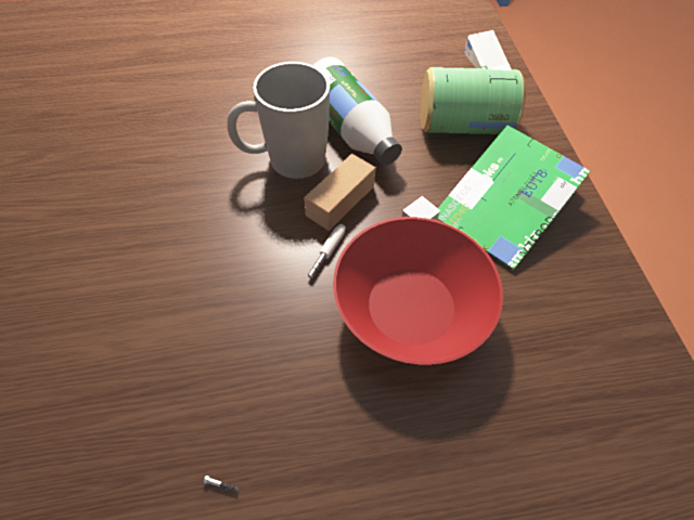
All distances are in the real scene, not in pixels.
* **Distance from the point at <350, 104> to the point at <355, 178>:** 9.3 centimeters
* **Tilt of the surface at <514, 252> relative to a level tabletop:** 17 degrees
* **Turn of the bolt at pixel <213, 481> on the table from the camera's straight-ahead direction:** 76 degrees
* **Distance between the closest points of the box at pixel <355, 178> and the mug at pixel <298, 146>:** 2.9 centimeters
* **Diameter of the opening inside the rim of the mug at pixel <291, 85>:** 7.2 centimeters
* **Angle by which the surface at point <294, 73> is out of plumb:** 1 degree
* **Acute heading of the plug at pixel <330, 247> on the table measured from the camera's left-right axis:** 63 degrees
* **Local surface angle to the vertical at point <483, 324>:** 33 degrees
